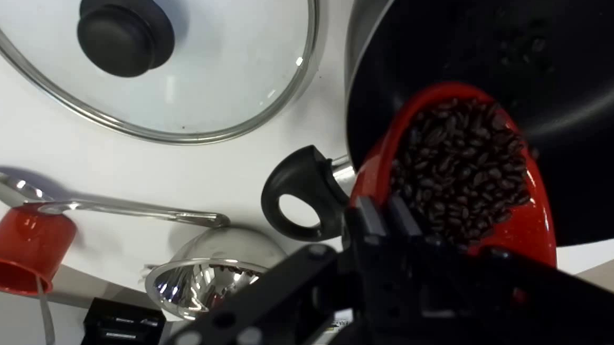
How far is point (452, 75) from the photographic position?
30.0cm

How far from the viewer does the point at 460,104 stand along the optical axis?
204 millimetres

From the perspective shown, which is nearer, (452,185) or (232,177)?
(452,185)

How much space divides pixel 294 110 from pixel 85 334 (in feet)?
3.609

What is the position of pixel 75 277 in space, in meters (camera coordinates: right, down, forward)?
(-0.669, 0.303, 1.115)

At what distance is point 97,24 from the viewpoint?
227 mm

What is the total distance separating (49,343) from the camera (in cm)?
45.1

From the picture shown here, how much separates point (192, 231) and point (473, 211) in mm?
373

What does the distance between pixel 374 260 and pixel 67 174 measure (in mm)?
425

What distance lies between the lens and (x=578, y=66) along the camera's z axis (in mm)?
288

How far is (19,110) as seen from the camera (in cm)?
36.0

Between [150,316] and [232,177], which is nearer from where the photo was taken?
[232,177]

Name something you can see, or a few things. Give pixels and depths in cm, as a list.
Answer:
- small dark beans [463,172]: 20.4 cm

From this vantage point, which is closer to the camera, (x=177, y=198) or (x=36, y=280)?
(x=177, y=198)

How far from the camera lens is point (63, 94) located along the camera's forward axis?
0.338 meters

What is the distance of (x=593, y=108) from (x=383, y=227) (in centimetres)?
26.3

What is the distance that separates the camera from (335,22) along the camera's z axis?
276mm

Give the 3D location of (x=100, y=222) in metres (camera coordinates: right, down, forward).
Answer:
(-0.265, 0.065, 0.495)
